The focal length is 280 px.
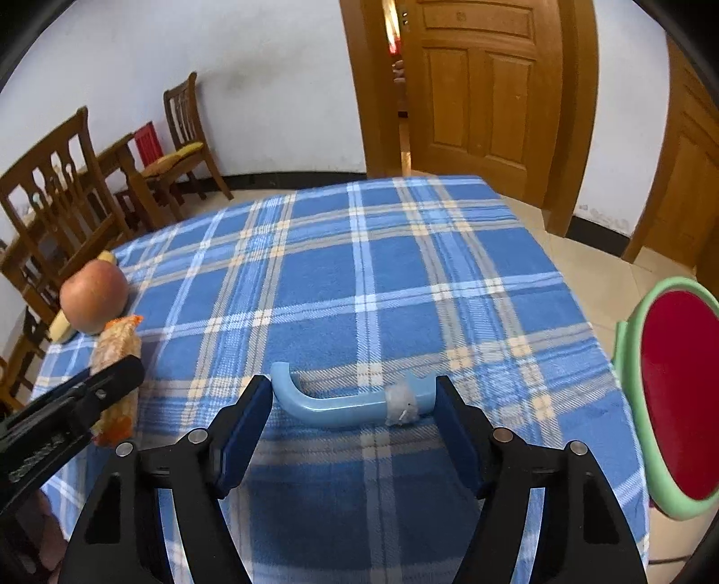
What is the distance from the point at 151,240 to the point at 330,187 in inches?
9.39

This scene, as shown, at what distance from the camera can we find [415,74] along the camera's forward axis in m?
1.008

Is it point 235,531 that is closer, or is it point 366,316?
point 235,531

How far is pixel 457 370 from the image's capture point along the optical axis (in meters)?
0.132

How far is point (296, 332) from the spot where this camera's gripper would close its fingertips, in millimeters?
53

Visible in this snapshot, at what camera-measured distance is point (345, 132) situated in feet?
3.654

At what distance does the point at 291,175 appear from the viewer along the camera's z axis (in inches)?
56.64

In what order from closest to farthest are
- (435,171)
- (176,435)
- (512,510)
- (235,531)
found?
(512,510) → (235,531) → (176,435) → (435,171)

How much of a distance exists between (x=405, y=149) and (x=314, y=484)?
1.745 m

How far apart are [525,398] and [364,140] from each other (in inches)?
50.10

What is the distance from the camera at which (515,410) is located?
0.368 feet

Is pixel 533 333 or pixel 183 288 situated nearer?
pixel 533 333

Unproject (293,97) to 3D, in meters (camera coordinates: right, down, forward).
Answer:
(-0.287, -1.011, 1.038)

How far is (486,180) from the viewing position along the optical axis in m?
1.221

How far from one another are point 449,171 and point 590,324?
145.9cm

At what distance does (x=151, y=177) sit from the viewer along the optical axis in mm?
1123

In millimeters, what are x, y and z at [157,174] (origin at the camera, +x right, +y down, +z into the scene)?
(-1072, -732, 1115)

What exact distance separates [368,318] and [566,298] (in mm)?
138

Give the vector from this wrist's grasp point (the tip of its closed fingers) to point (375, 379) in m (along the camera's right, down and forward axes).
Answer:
(0.010, 0.000, 0.007)

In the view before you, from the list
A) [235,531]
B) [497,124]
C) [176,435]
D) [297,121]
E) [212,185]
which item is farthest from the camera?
[212,185]

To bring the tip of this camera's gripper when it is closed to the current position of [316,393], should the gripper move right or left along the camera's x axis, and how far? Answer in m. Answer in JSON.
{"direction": "left", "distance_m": 0.020}

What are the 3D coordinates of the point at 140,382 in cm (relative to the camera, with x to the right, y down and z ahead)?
(-12.0, 4.3, 11.9)

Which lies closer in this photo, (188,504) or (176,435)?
(188,504)

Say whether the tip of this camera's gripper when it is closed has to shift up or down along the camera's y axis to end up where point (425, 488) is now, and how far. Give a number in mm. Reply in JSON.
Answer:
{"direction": "down", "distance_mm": 41}

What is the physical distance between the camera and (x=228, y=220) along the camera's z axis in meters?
0.264

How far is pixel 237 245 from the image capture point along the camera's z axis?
0.233 m

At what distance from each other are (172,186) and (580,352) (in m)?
2.288
